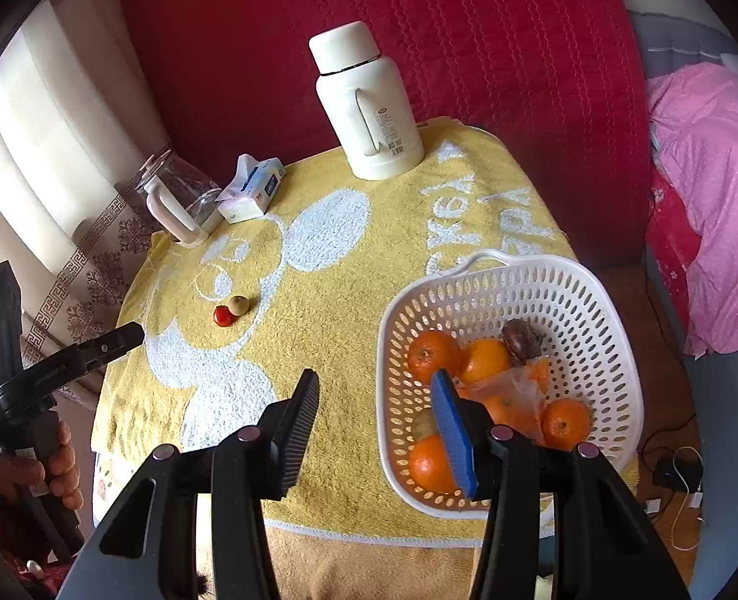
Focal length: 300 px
The z-distance from the camera to the dark round fruit @ (522, 341) is 200 mm.
Along the camera's viewing axis, the white basket @ (614, 373) is 146 mm out.
A string stretched from the white basket @ (614, 373) to the surface at (388, 339) would measure 164 mm.
The camera sees the surface at (531, 308) at a depth of 218 mm.
The photo places the surface at (361, 333) at a depth of 298 mm.
